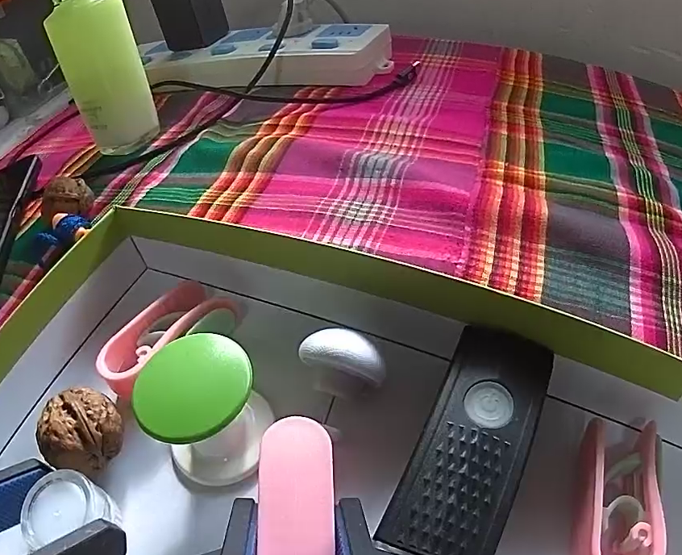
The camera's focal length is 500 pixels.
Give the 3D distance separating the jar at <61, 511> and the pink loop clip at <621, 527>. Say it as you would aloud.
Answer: Fifteen centimetres
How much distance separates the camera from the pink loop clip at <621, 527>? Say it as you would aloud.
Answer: Ten centimetres
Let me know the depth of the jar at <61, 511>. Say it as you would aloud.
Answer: Eleven centimetres
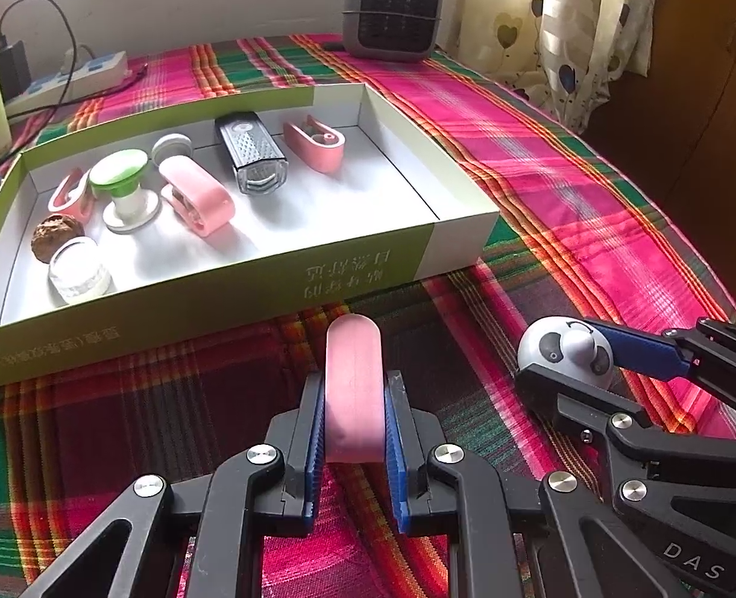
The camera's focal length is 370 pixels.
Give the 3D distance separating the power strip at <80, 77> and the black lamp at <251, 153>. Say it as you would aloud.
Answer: Thirty centimetres
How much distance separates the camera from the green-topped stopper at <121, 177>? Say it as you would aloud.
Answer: Fourteen centimetres
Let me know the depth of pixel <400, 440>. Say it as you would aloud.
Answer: Nine centimetres
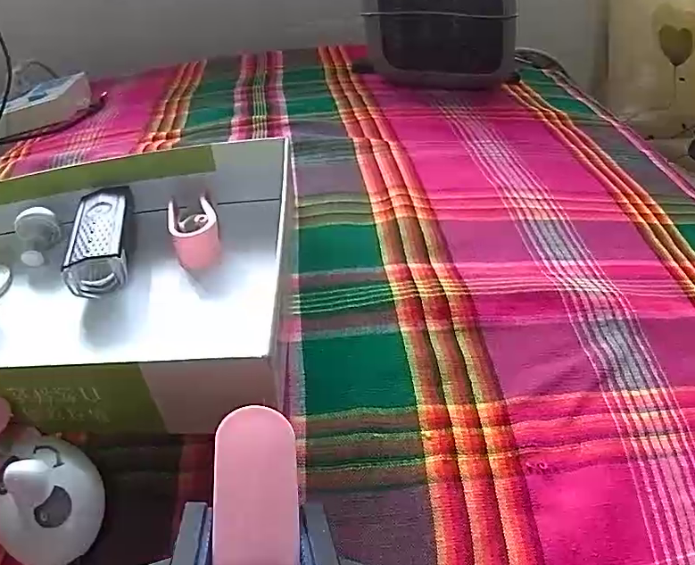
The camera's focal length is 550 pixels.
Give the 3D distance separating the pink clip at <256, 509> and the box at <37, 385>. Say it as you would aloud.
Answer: Nine centimetres
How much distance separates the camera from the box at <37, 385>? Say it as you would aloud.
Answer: Fifteen centimetres
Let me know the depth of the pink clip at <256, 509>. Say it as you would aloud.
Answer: Ten centimetres
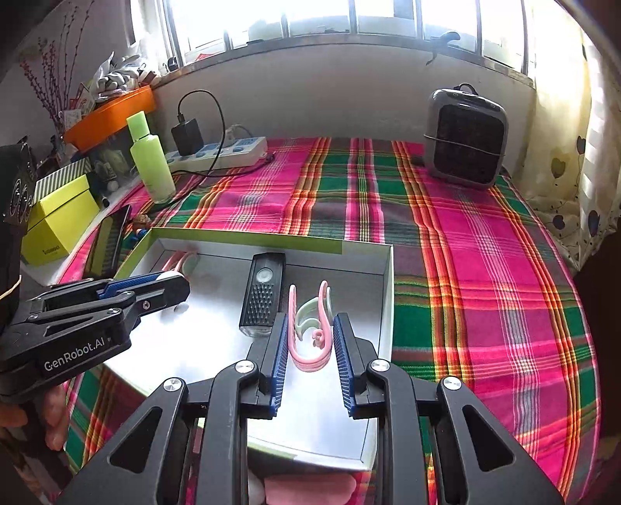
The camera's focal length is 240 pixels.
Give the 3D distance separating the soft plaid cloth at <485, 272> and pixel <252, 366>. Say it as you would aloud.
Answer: Twenty-one centimetres
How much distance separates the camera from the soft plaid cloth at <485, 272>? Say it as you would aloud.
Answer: Eighteen centimetres
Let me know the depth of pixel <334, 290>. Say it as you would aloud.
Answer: Nineteen centimetres
